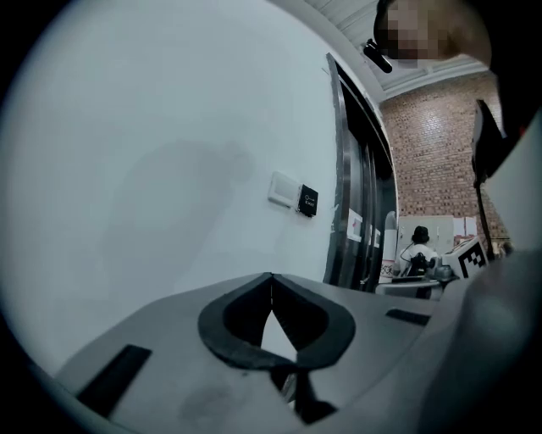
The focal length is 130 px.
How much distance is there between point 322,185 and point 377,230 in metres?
1.65

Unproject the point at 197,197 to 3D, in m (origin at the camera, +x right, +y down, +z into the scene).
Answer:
(-0.162, -0.039, 0.257)

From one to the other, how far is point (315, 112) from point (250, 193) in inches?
21.69

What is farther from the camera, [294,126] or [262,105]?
[294,126]

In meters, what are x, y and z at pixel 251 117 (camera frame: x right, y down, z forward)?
(-0.059, -0.297, 0.328)

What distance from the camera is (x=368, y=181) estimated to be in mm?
1304

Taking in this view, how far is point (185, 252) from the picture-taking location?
0.24 meters

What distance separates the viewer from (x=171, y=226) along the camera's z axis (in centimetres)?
22.6

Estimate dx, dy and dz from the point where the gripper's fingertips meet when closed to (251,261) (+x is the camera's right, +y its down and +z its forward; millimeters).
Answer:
(-59, 66, 210)

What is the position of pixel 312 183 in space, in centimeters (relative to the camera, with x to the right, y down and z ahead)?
(14.9, -11.8, 45.2)

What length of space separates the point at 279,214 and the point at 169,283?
0.33 meters

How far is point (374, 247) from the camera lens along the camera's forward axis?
1363 millimetres

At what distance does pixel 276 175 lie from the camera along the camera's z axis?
0.37m

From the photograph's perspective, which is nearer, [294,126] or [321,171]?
[294,126]

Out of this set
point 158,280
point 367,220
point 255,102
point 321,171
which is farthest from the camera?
point 367,220

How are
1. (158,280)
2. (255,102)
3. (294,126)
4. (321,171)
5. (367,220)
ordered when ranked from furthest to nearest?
1. (367,220)
2. (321,171)
3. (294,126)
4. (255,102)
5. (158,280)

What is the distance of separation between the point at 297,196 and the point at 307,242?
0.16 meters

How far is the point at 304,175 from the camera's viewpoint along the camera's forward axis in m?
0.43

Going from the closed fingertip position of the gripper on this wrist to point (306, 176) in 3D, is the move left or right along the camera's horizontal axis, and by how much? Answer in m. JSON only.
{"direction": "right", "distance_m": 0.115}

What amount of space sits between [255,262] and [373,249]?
1598 millimetres

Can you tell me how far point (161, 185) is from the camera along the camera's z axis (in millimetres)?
215

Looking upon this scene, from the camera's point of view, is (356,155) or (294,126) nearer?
(294,126)

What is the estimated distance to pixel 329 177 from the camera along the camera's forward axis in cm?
51.5

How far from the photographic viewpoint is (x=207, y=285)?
0.26m

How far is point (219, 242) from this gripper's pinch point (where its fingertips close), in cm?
21.3

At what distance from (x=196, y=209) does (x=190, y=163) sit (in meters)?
0.11

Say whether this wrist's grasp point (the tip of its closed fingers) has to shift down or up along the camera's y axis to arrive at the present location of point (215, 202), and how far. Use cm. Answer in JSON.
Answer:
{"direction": "up", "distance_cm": 8.4}
